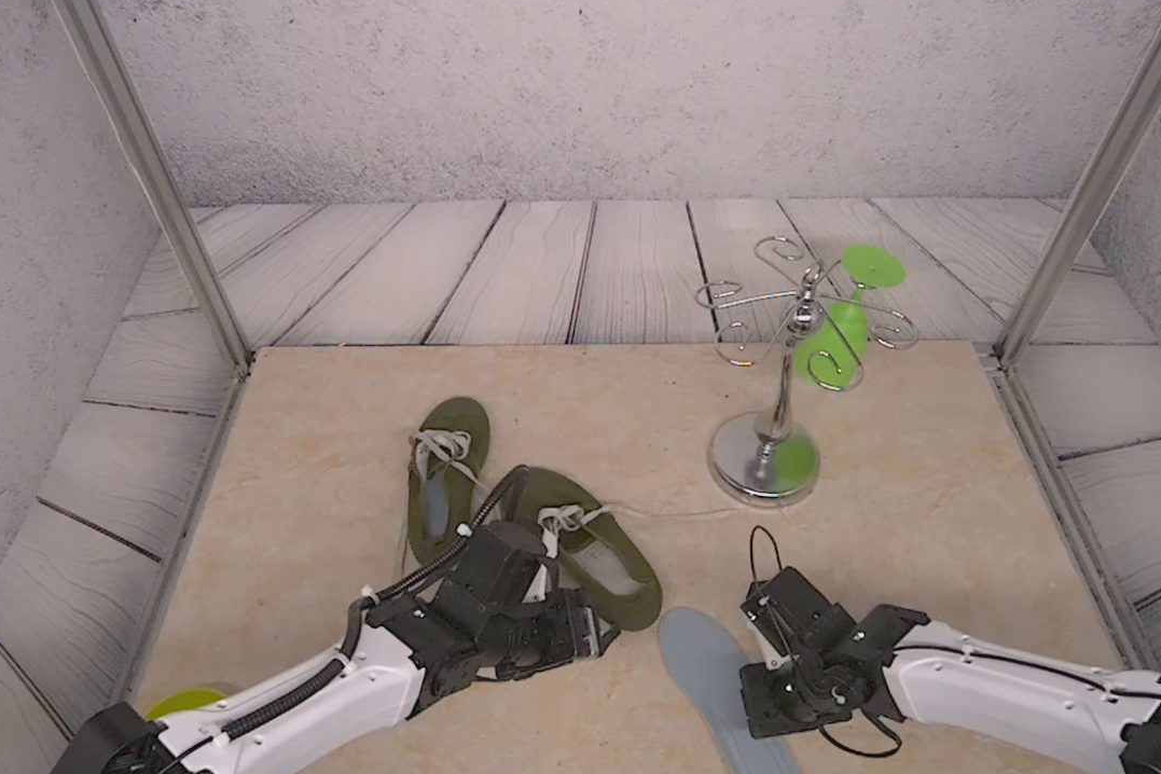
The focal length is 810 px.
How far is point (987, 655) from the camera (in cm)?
56.5
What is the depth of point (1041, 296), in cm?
116.5
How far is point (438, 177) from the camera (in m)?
1.055
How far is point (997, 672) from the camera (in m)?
0.549
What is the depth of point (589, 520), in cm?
97.0
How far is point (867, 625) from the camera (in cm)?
65.8
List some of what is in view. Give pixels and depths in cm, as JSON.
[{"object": "olive green shoe near stand", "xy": [581, 534], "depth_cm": 95.3}, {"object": "olive green shoe", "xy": [445, 454], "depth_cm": 102.4}, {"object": "grey insole left one", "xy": [705, 661], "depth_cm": 92.2}, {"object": "chrome metal stand", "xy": [772, 455], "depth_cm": 107.8}]
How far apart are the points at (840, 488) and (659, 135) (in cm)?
51.3
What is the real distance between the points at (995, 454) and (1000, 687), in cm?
65.1
